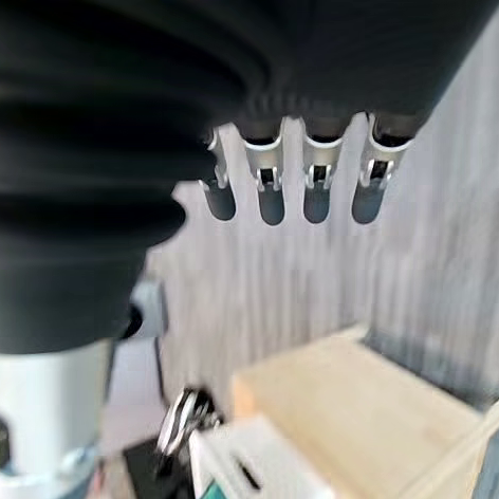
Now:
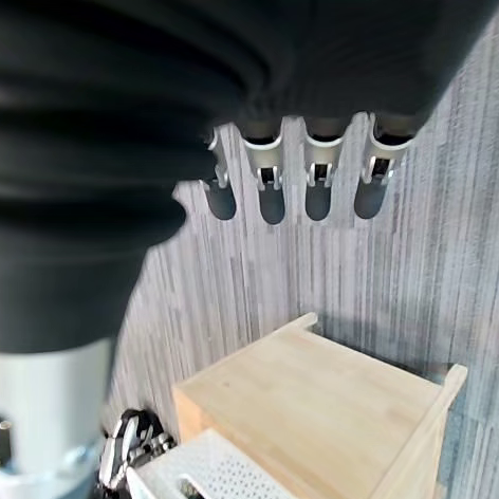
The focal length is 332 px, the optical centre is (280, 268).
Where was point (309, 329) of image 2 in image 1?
[357, 341]
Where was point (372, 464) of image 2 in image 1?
[400, 473]
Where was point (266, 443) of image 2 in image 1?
[306, 436]
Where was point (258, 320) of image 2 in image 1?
[311, 327]
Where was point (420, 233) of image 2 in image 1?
[478, 263]
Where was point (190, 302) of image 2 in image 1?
[252, 301]
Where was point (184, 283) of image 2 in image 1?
[248, 283]
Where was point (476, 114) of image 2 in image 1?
out of view
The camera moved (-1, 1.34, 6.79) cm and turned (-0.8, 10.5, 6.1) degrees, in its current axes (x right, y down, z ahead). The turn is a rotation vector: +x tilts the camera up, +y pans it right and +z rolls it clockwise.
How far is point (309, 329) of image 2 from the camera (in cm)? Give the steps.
In image 1: (357, 341)
Lens distortion: small
Corrected for the turn = (357, 341) rotated by (0.8, -10.5, -6.1) degrees = (302, 329)
Parallax in x = 302 − 309 = -7 px, too small to triangulate
Depth ≈ 78.5 cm
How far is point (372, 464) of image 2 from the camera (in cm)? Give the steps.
In image 1: (400, 473)
Lens distortion: small
Corrected for the turn = (400, 473) rotated by (0.8, -10.5, -6.1) degrees = (353, 446)
Parallax in x = 353 − 372 = -19 px
Pixels from centre = 353 − 280 = 73 px
Depth = (focal length × move right − pixels from centre × move ahead) ÷ parallax = (332 × (-1) − 73 × 6.79) ÷ (-19) = (-332 − 495.67) ÷ (-19) = -827.67 ÷ (-19) = 43.6 cm
